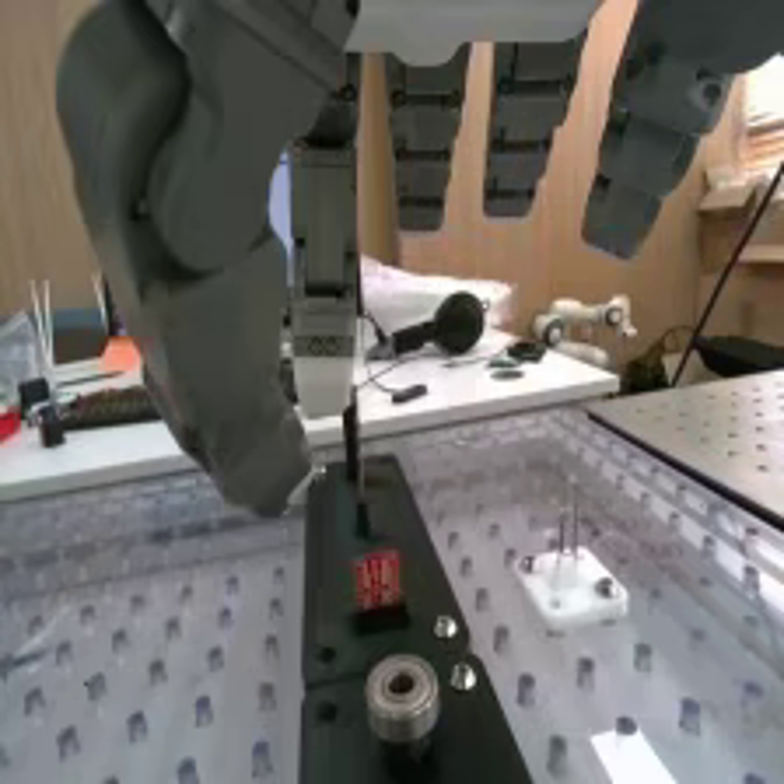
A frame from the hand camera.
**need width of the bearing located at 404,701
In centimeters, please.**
~2.2 cm

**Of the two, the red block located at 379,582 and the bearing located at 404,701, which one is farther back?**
the red block

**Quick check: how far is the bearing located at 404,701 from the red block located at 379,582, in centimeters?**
~6.2 cm

